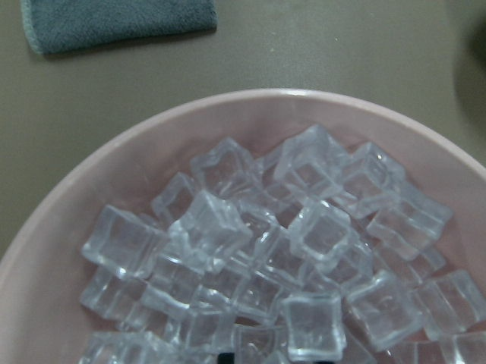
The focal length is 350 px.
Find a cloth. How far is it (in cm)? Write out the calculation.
Pixel: (58, 26)
Endpoints: (23, 26), (215, 26)
Span in pixels = 215 − 23 = 192 px
Actual span ≈ 12.1 cm
Depth = focal length × actual span ÷ span in pixels = 350 × 12.1 ÷ 192 = 22.1 cm
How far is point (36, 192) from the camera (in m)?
0.214
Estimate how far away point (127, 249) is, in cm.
14.2
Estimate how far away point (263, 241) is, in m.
0.151
